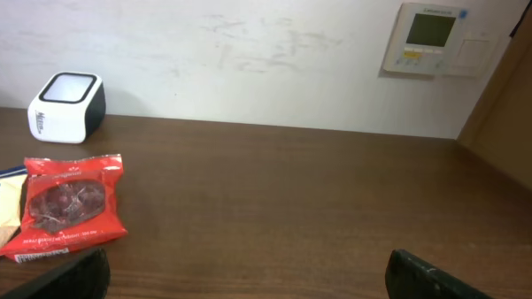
Operator: Exercise: find the lateral displacement from the fingertips to the red sachet. Answer in a sentence.
Robot: To be in line with the red sachet, the fingertips should slide 18.1 centimeters left.
Operator: In gripper-forward terms, how far away is the red sachet from the tips? Answer in a sentence.
Robot: Along the gripper's pointing direction, the red sachet lies ahead of the fingertips by 16.4 centimeters.
